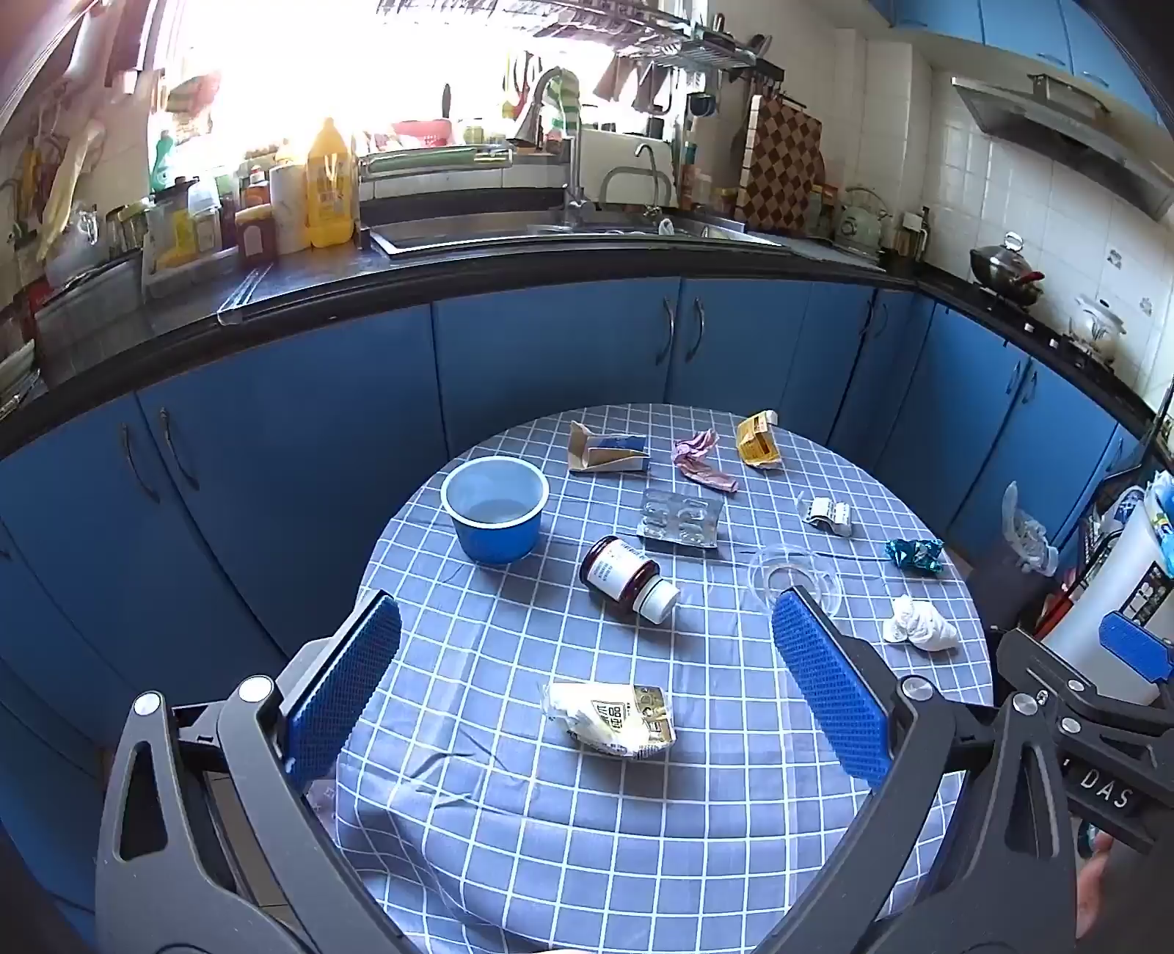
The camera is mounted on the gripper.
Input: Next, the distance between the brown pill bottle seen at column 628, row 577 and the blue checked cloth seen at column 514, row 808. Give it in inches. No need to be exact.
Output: 7 inches
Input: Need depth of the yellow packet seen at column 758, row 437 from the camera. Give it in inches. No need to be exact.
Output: 19 inches
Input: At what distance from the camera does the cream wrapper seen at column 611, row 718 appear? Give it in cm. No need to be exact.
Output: 24 centimeters
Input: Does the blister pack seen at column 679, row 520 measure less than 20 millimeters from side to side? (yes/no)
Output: no
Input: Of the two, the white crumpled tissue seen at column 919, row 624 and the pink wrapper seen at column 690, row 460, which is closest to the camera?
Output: the white crumpled tissue
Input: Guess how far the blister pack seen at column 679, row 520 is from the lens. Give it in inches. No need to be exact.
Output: 16 inches
